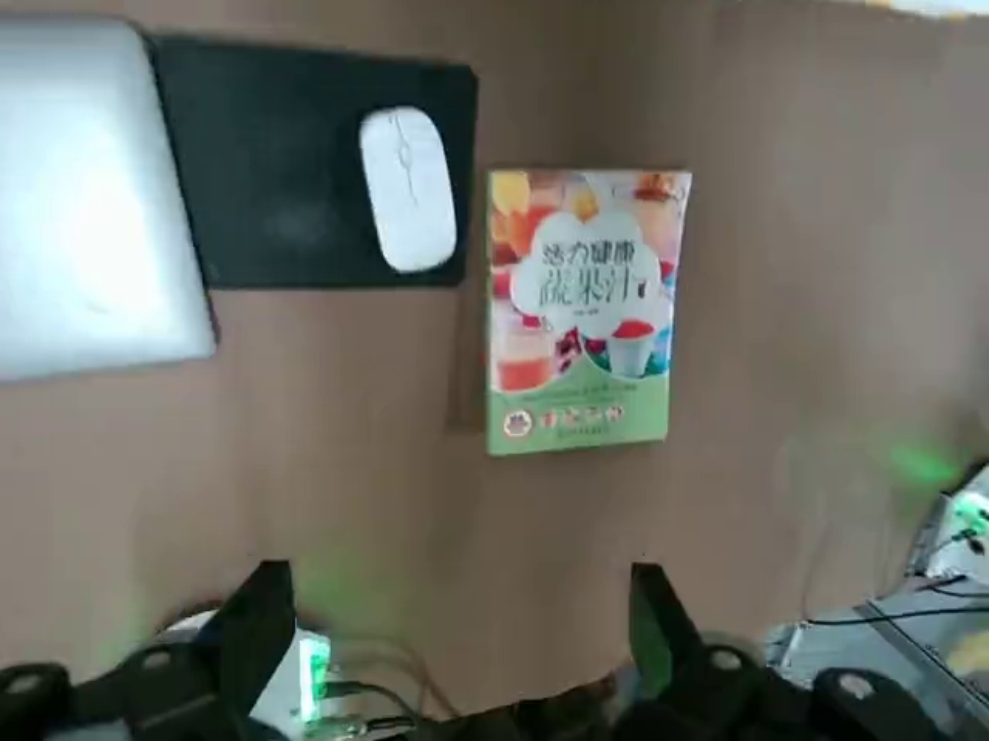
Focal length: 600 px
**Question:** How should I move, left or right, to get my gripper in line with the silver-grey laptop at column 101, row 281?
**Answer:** left

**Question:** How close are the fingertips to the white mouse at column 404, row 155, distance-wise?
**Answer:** ~33.2 cm

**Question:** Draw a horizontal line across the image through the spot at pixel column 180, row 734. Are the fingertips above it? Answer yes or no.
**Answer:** yes

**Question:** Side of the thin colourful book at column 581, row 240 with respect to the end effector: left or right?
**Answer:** right

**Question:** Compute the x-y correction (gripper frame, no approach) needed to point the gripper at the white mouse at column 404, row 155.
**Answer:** left: 6.1 cm, up: 17.1 cm

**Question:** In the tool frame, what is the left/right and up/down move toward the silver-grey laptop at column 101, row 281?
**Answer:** left: 26.2 cm, up: 8.5 cm

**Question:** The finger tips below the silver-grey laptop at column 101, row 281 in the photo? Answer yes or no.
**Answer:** yes

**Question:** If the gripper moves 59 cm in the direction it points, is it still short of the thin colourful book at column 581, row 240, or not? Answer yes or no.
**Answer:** no

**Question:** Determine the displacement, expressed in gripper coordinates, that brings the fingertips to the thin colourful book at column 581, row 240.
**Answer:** right: 7.2 cm, up: 12.1 cm, forward: 35.7 cm

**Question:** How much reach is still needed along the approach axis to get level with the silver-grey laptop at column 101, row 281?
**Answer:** ~25.2 cm

